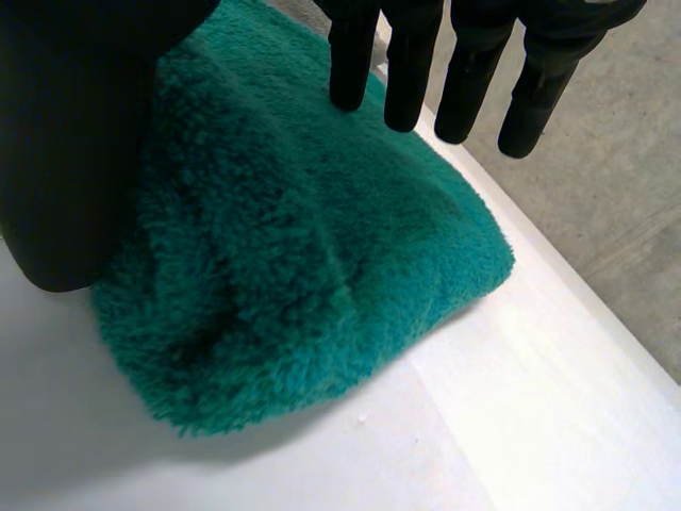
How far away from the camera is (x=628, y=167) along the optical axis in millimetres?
578

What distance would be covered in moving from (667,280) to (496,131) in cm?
33.4

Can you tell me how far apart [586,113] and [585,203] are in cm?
13.6

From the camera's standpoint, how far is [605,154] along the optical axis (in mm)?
598

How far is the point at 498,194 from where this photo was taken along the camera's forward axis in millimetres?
644

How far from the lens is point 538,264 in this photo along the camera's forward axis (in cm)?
42.4

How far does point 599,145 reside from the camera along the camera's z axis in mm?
604

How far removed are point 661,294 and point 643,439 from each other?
0.357m

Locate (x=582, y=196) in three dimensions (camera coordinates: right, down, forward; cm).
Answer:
(36.2, -8.2, 61.4)

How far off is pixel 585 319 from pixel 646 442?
13.7cm

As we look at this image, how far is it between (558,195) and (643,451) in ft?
1.496

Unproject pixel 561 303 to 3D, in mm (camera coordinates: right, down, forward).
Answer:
(197, 46, 366)

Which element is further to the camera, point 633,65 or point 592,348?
point 633,65

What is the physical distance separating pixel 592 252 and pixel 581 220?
4.9 centimetres

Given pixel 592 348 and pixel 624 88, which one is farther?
pixel 624 88

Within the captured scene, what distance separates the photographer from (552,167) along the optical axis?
0.643 metres

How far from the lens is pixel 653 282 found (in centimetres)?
55.0

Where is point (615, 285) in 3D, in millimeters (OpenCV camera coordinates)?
(388, 47, 579)

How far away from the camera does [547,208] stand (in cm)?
64.5

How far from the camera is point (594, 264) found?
59.7 cm
